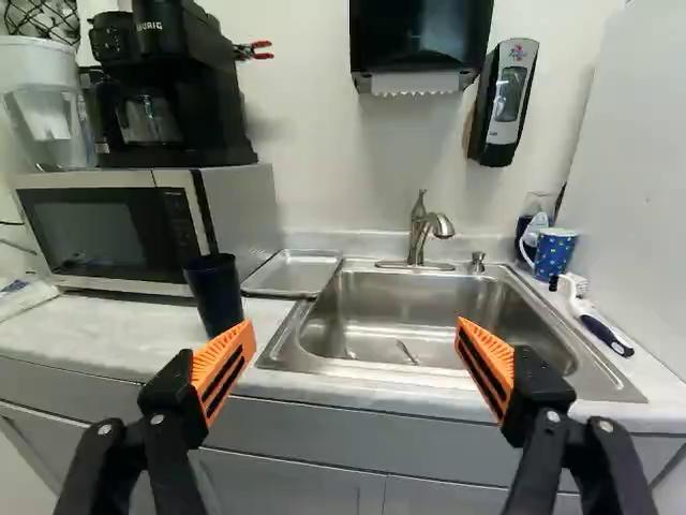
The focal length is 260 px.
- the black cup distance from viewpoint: 42.9 centimetres
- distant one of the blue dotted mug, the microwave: the blue dotted mug
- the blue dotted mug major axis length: 14.0 centimetres
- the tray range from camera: 75.3 centimetres
